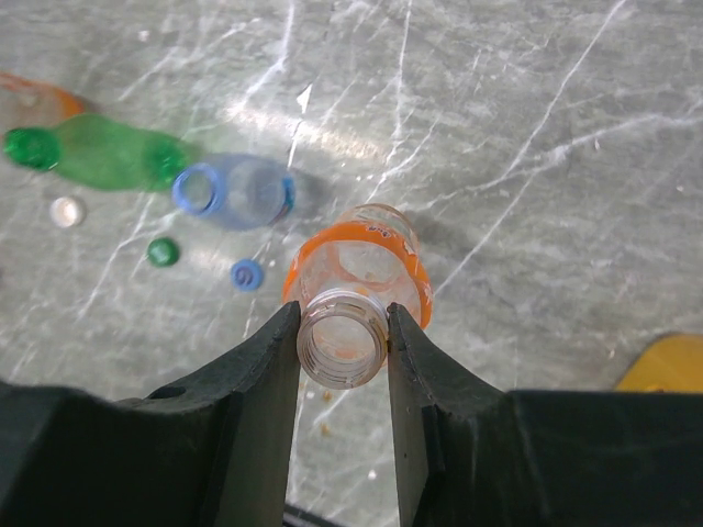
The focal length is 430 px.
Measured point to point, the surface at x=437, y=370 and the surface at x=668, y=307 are 38 cm apart.
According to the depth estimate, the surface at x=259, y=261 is 44 cm from the camera.
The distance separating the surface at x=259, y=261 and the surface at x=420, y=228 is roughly 16 cm.
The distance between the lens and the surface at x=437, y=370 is 9 cm.
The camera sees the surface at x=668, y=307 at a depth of 37 cm.
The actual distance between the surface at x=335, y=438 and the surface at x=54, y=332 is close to 35 cm.
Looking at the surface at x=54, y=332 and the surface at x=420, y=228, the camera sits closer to the surface at x=420, y=228.
